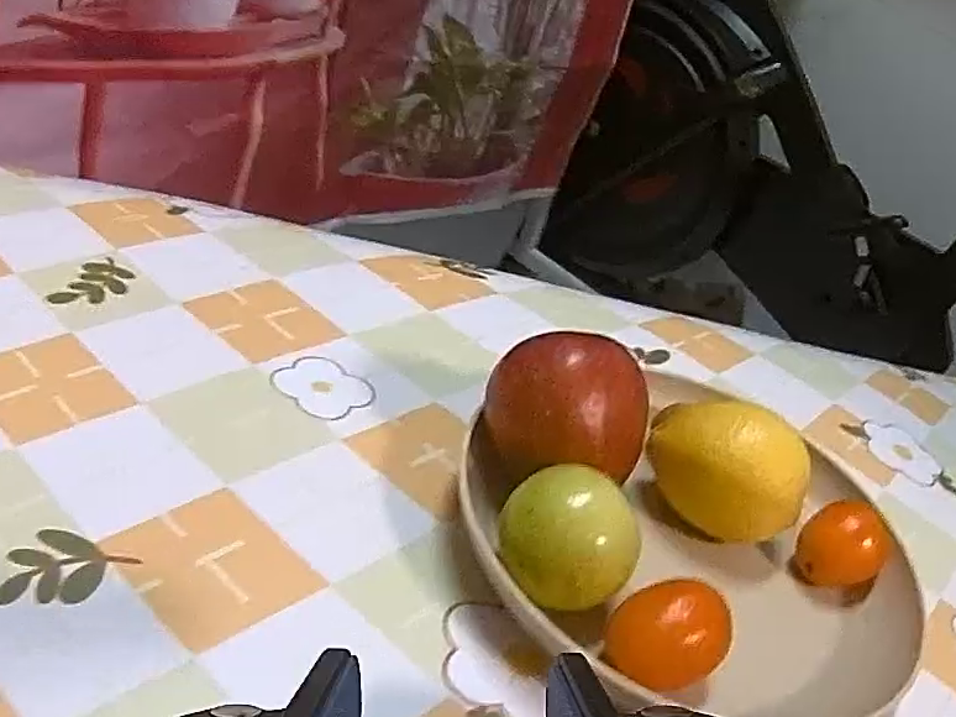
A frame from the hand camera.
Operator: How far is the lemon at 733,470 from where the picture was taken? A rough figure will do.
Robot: 34 cm
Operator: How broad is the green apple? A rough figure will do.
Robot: 5 cm
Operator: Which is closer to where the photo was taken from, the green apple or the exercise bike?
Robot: the green apple
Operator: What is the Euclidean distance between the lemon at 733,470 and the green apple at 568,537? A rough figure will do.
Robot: 9 cm
